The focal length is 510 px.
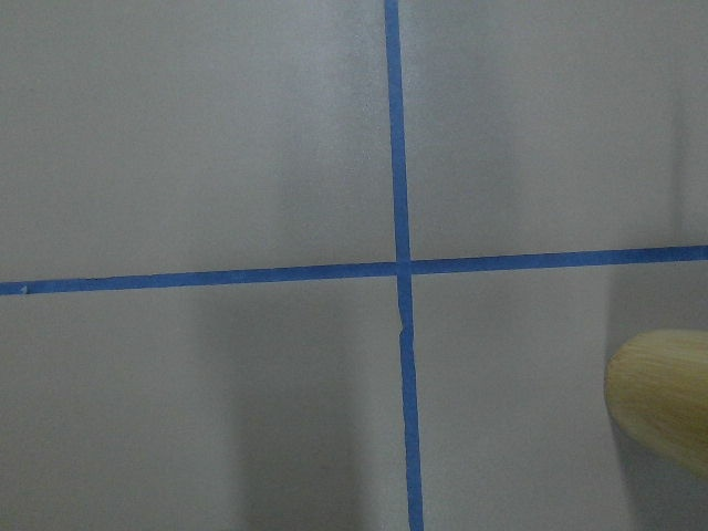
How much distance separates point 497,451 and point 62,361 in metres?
0.326

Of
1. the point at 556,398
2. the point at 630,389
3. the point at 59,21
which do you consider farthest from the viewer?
the point at 59,21

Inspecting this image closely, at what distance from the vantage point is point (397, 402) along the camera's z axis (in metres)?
0.362

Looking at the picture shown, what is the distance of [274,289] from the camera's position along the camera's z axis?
37.5cm

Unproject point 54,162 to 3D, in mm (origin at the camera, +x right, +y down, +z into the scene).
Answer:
(-232, -79, 395)

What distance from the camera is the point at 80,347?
0.385 meters

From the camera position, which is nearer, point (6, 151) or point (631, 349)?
point (631, 349)

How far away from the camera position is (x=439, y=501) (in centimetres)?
35.6

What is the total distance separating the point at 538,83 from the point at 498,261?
13.1 centimetres

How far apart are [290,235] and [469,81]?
17.2 cm

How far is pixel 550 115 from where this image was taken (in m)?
0.365

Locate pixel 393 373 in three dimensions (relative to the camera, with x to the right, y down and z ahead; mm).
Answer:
(27, 78, 364)

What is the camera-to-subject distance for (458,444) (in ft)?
1.172

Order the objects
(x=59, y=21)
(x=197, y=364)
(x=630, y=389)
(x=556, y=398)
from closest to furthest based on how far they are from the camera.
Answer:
1. (x=630, y=389)
2. (x=556, y=398)
3. (x=197, y=364)
4. (x=59, y=21)

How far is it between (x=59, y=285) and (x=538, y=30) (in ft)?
1.322

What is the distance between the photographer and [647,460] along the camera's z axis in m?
0.346

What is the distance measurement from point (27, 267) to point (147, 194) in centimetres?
11.0

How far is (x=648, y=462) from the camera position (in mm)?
346

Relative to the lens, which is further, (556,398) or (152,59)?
(152,59)

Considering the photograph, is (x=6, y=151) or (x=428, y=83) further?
(x=6, y=151)

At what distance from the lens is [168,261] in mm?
382

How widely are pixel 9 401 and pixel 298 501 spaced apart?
23.3 centimetres

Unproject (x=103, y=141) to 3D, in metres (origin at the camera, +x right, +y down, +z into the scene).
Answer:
(-0.193, -0.094, 0.392)
